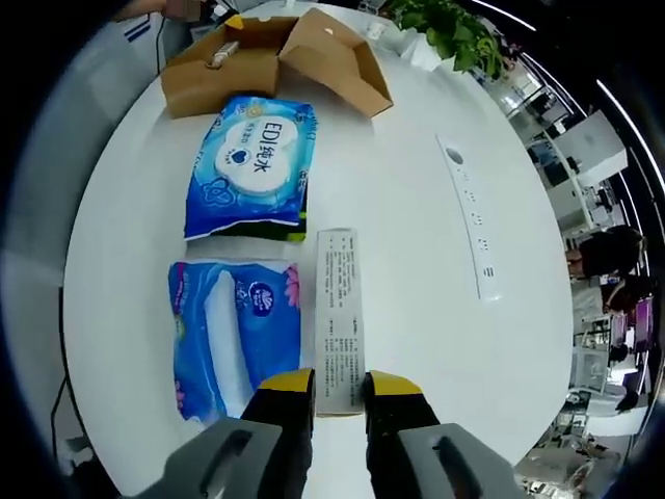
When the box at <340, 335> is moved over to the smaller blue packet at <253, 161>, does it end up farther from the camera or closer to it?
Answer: farther
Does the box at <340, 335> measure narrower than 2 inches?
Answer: yes
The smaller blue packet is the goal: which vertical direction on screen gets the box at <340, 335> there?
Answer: up
